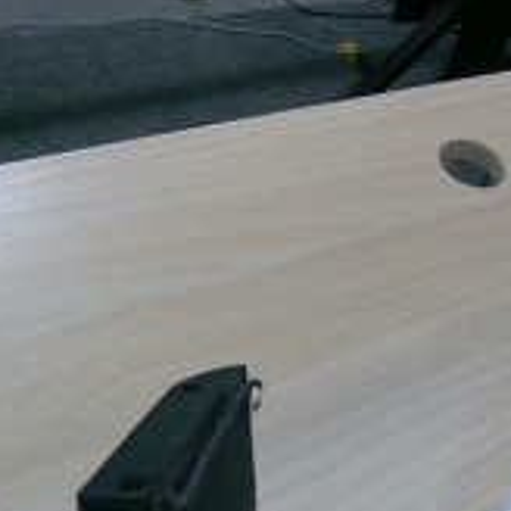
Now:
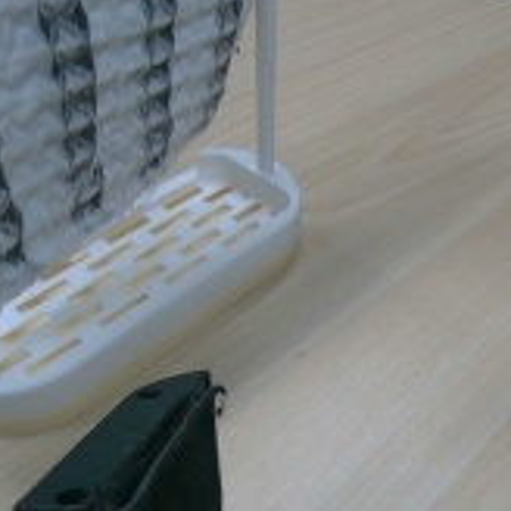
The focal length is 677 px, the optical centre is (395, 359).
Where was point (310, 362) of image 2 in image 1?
out of view
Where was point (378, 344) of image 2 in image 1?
out of view
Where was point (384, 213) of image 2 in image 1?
out of view
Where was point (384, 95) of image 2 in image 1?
out of view
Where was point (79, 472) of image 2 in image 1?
on the gripper
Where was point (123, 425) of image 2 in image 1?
on the gripper
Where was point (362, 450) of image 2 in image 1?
out of view
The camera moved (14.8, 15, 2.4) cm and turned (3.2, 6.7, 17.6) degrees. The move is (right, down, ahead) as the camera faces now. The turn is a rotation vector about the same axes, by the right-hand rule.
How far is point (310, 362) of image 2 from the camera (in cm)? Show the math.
Same point in image 1: out of view, so can't triangulate
Estimated depth ~ 26.8 cm
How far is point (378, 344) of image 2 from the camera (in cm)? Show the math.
Same point in image 1: out of view, so can't triangulate
Estimated depth ~ 28.0 cm
